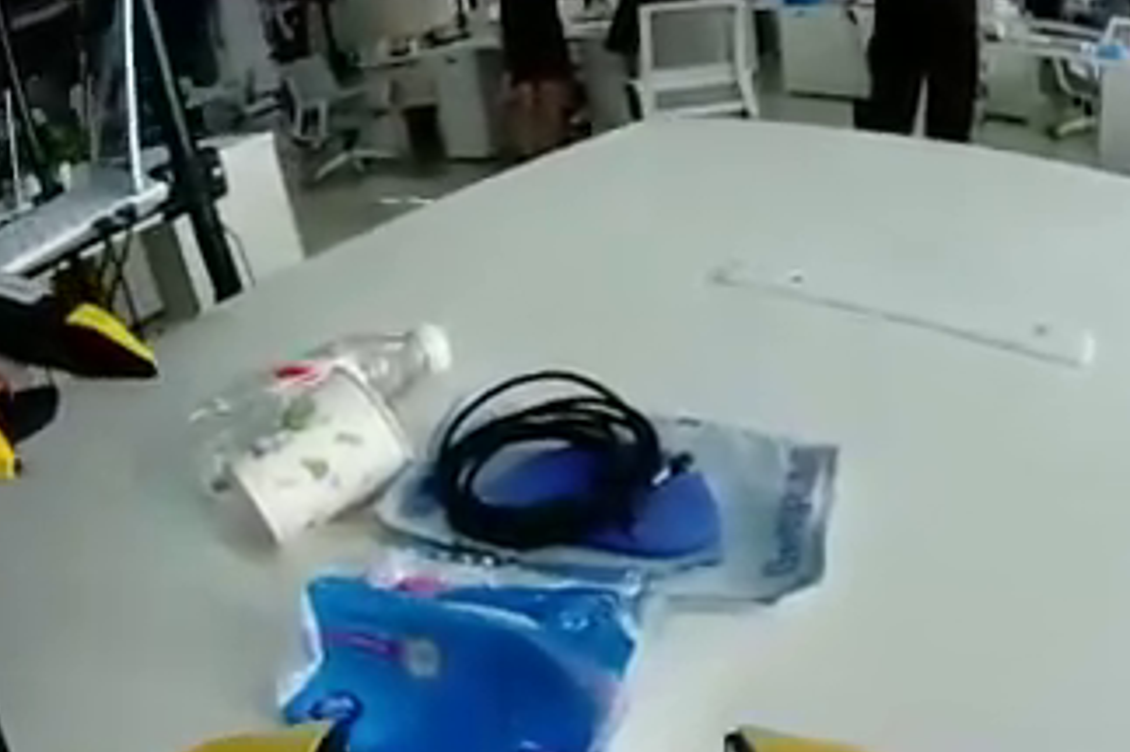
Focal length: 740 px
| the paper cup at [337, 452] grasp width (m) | 0.055 |
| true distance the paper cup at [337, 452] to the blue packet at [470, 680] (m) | 0.145 |
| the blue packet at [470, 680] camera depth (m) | 0.261 |
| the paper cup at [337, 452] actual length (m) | 0.083 |
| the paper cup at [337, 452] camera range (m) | 0.359 |
